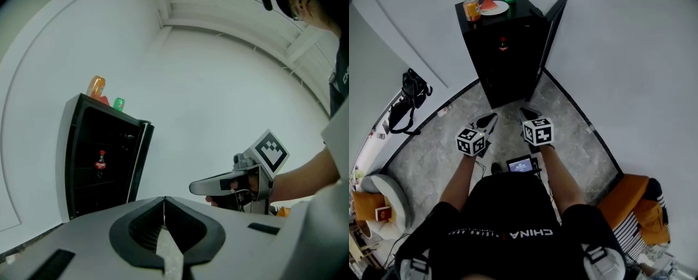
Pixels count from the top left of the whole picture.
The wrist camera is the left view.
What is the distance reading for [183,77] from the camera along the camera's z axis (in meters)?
0.881

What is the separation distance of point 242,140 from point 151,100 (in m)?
0.931

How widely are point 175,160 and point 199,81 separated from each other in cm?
80.6

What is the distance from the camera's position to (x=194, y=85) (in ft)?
2.832

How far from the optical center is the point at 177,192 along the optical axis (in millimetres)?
804

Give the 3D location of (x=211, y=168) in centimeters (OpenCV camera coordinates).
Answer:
(32.7, 24.5, 78.4)

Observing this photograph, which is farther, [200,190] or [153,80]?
[153,80]

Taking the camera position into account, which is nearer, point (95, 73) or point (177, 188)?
point (95, 73)

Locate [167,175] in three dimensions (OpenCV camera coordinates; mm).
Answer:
(-61, 321, 832)

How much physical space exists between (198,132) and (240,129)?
15.40 inches

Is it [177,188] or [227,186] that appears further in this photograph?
[177,188]

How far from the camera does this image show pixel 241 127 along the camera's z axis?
77.9cm

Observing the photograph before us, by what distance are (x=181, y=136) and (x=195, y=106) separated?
0.294m

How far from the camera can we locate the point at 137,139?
0.534 m

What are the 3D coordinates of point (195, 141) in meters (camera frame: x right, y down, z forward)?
(0.186, 0.013, 0.822)

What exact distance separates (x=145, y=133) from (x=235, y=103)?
84.3 cm

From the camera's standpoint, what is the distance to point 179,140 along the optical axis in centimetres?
84.1

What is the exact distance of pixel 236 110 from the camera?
0.796m

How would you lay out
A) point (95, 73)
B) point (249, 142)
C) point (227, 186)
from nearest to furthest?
point (227, 186) → point (95, 73) → point (249, 142)

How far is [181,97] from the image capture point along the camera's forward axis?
868mm

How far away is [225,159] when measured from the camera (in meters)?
0.775

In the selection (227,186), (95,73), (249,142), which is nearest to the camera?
(227,186)

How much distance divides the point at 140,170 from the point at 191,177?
0.476 metres
